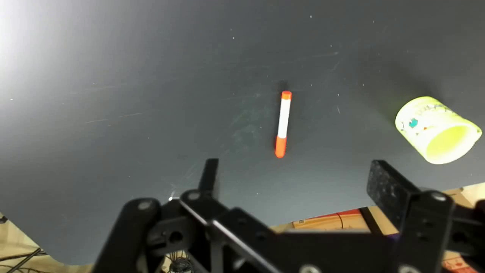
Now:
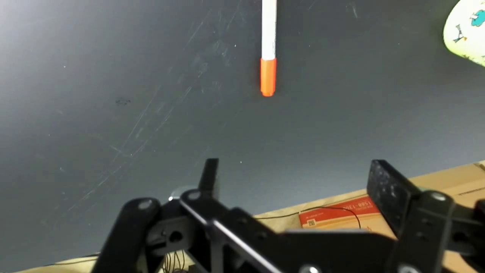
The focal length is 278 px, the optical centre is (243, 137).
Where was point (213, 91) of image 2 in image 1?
[243, 152]
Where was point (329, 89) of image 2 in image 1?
[320, 152]
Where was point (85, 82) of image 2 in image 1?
[160, 146]
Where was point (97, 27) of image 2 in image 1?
[174, 116]
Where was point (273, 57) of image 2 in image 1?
[285, 137]
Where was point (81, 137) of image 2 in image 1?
[150, 177]
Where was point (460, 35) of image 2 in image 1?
[403, 128]
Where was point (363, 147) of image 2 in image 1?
[342, 186]
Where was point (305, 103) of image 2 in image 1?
[304, 160]
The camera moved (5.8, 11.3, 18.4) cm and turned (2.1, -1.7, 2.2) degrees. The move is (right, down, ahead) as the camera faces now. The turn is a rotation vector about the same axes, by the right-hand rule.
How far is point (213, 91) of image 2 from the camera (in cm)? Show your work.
In image 1: (243, 152)
Lens distortion: small
Without the rotation = (243, 152) rotated by (-2.1, 1.7, -2.2) degrees = (252, 162)
Parallax in y = 162 - 91 = 71 px
Pixels from centre = 162 - 137 = 25 px
Depth = (focal length × move down - pixels from centre × move ahead) / parallax = (278 × 11.3 - 25 × 18.4) / 71 = (3141.4 - 460) / 71 = 2681.4 / 71 = 37.8 cm
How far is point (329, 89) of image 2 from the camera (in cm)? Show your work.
In image 1: (320, 152)
Lens distortion: small
Without the rotation = (320, 152) rotated by (-2.1, 1.7, -2.2) degrees = (330, 159)
Parallax in y = 159 - 89 = 70 px
Pixels from centre = 159 - 137 = 22 px
Depth = (focal length × move down - pixels from centre × move ahead) / parallax = (278 × 11.3 - 22 × 18.4) / 70 = (3141.4 - 404.8) / 70 = 2736.6 / 70 = 39.1 cm
